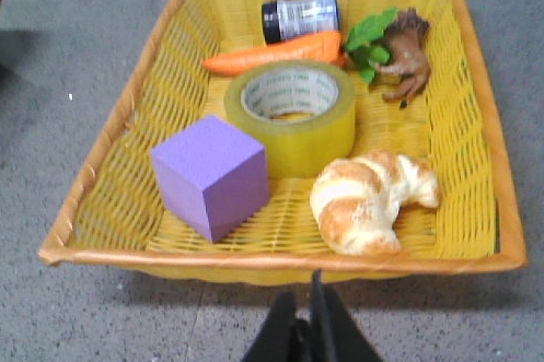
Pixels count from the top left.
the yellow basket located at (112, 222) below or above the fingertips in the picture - Above
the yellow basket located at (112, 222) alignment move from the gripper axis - Left: 13.2 cm, down: 8.3 cm
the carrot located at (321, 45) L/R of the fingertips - Right
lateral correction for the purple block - Left
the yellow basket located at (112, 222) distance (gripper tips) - 28.6 cm
